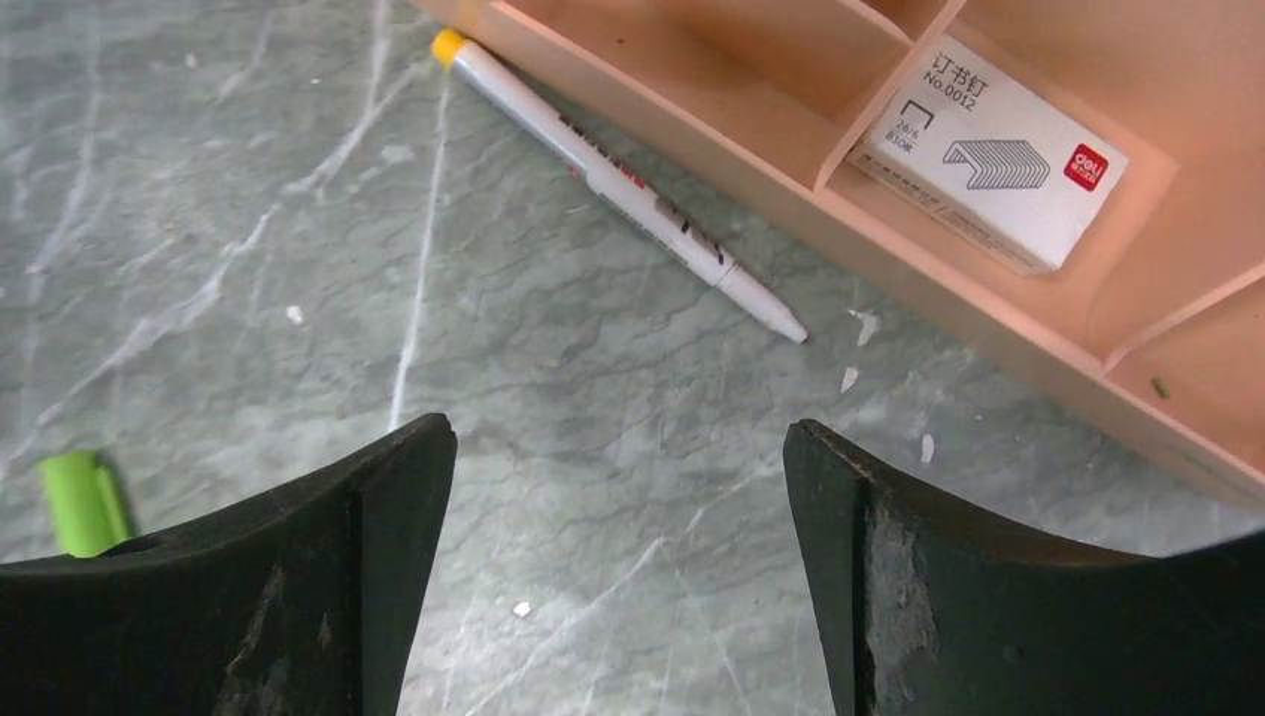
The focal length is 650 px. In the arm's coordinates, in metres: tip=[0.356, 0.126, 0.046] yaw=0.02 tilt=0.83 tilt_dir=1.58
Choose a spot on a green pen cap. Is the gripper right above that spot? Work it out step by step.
Green pen cap: pixel (85, 503)
Spot straight below the gripper: (624, 413)
Offset right in the picture: about -0.151 m
Offset up in the picture: about -0.024 m
Picture right, in the arm's axes = (cos(yaw), sin(yaw)) = (cos(0.02), sin(0.02)) = (1.000, 0.020)
Picture up, in the arm's axes = (-sin(yaw), cos(yaw)) = (-0.020, 1.000)
Move = offset right * picture right + offset up * picture up = -0.151 * (1.000, 0.020) + (-0.024) * (-0.020, 1.000) = (-0.151, -0.027) m
Target = tip + move = (0.356, 0.126) + (-0.151, -0.027) = (0.205, 0.099) m
Distance to move = sqrt((-0.151)^2 + (-0.027)^2) = 0.153 m
Lined up (within 0.02 m)? 0.153 >= 0.02, so no
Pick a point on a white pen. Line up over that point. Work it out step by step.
White pen: pixel (616, 185)
Spot straight below the gripper: (624, 413)
Offset right in the picture: about -0.002 m
Offset up in the picture: about 0.063 m
Picture right, in the arm's axes = (cos(yaw), sin(yaw)) = (cos(0.02), sin(0.02)) = (1.000, 0.020)
Picture up, in the arm's axes = (-sin(yaw), cos(yaw)) = (-0.020, 1.000)
Move = offset right * picture right + offset up * picture up = -0.002 * (1.000, 0.020) + 0.063 * (-0.020, 1.000) = (-0.003, 0.063) m
Target = tip + move = (0.356, 0.126) + (-0.003, 0.063) = (0.353, 0.189) m
Distance to move = sqrt((-0.003)^2 + 0.063^2) = 0.063 m
Already lined up (within 0.02 m)? 0.063 >= 0.02, so no
